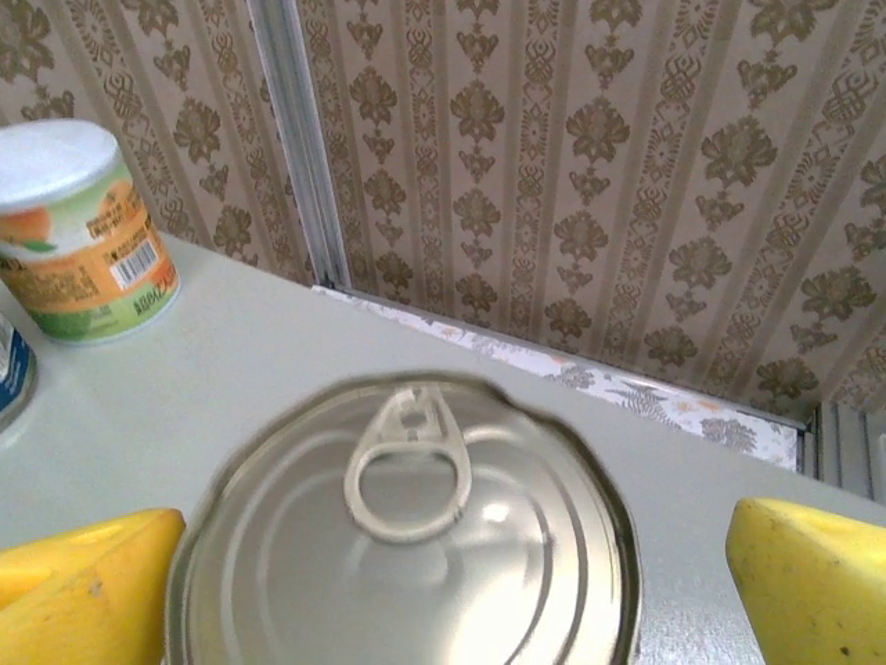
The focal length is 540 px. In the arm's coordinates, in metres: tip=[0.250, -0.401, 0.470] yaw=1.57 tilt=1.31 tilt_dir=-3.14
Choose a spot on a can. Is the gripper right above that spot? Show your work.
Can: pixel (416, 527)
Going straight down, the gripper lands at: (458, 530)
Gap right in the picture ≈ -0.006 m
Gap up in the picture ≈ -0.003 m
Picture right, in the arm's axes = (cos(yaw), sin(yaw)) = (cos(1.57), sin(1.57)) = (0.001, 1.000)
Picture up, in the arm's axes = (-sin(yaw), cos(yaw)) = (-1.000, 0.001)
Move = gap right × picture right + gap up × picture up = -0.006 × (0.001, 1.000) + (-0.003) × (-1.000, 0.001) = (0.003, -0.006) m
Goal = tip + move = (0.250, -0.401) + (0.003, -0.006) = (0.253, -0.407) m
Length of the move = √(0.003² + (-0.006)²) = 0.007 m
Lined up (within 0.02 m)? 0.007 < 0.02, so yes
